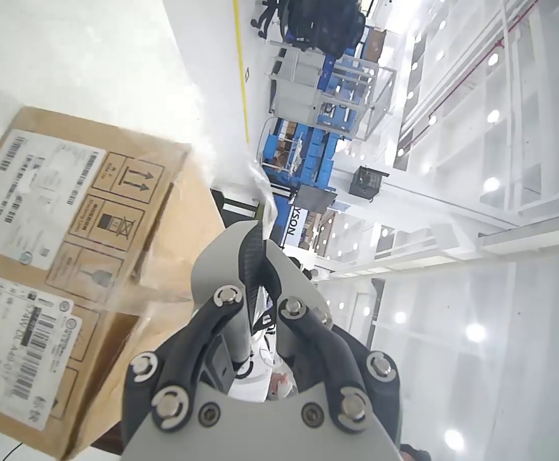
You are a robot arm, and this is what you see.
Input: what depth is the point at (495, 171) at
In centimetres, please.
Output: Roughly 448.1 cm from the viewpoint.
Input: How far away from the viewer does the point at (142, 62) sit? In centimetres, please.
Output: Approximately 33.1 cm.
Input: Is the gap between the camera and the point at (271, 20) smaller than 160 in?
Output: yep
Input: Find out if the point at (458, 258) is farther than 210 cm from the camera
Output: yep
